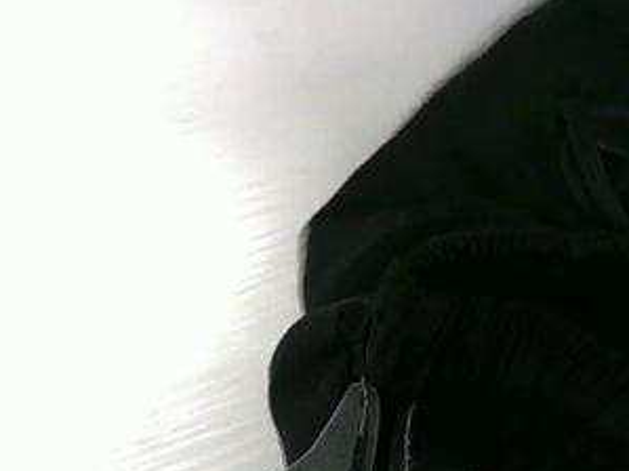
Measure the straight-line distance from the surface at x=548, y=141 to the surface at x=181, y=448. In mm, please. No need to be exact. roughly 151 mm
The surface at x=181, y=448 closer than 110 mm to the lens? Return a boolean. false
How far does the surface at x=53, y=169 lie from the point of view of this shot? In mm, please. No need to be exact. roughly 275 mm
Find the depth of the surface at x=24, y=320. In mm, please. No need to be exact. roughly 270 mm
